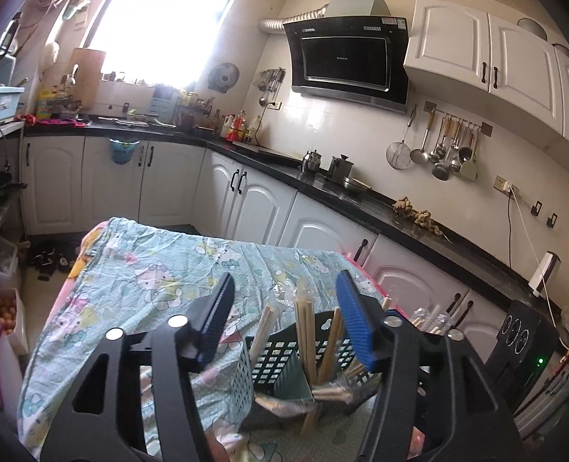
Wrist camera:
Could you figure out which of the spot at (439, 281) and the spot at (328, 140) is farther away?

That would be the spot at (328, 140).

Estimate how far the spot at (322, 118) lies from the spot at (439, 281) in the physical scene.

They're about 1.29 m apart.

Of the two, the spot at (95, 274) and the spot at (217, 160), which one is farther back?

The more distant is the spot at (217, 160).

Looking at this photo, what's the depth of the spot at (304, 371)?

Looks like 0.21 m.

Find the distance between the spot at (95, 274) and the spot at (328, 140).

I'd say 1.46 m.

